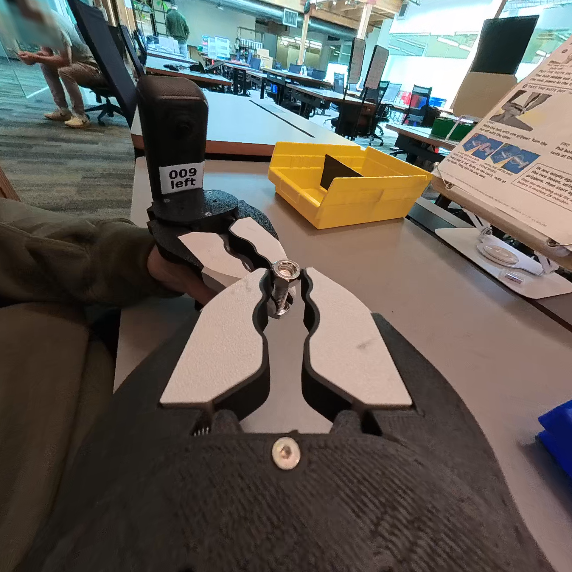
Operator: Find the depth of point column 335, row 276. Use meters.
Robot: Approximately 0.367 m
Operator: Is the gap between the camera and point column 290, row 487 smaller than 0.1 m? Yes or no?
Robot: Yes
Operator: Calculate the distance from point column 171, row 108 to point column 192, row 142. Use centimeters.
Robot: Approximately 2.9 cm
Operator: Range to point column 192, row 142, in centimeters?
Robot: Approximately 18.8 cm
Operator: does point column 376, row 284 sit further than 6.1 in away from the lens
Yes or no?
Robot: Yes
